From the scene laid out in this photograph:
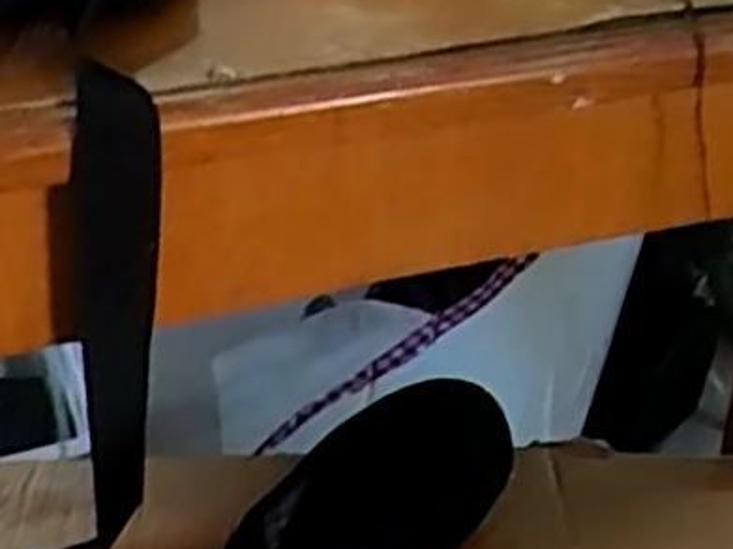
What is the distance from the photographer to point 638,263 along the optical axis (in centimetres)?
105.1

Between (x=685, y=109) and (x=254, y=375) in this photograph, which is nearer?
(x=685, y=109)

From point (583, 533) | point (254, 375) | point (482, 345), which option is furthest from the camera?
point (254, 375)

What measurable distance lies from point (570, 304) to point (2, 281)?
64.5cm

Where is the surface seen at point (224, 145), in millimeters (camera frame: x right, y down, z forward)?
(-54, -50, 459)

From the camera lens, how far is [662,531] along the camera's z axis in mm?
629

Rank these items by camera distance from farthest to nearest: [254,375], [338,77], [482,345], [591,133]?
[254,375], [482,345], [591,133], [338,77]

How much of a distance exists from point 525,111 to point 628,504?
257mm

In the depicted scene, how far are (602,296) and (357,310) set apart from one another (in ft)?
0.728

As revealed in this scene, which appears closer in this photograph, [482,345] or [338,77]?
[338,77]

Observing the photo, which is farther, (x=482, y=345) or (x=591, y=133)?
(x=482, y=345)

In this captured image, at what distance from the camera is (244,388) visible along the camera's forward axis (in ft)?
3.707

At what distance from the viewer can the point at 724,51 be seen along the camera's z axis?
51.5cm

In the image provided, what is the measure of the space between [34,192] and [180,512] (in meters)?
0.255

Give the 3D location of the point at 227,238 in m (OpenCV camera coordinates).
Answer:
(-0.057, -0.015, 0.496)

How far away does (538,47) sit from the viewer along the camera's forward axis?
0.492 m

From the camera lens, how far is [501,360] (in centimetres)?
101.9

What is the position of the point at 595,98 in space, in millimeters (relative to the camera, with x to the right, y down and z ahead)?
(98, -75, 506)

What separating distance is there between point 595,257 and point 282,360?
0.305 metres

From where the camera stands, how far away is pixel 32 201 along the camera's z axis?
449 millimetres

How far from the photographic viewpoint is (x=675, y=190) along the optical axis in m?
0.565

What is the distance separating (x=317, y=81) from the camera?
0.461m

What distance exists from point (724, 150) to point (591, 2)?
10.0cm
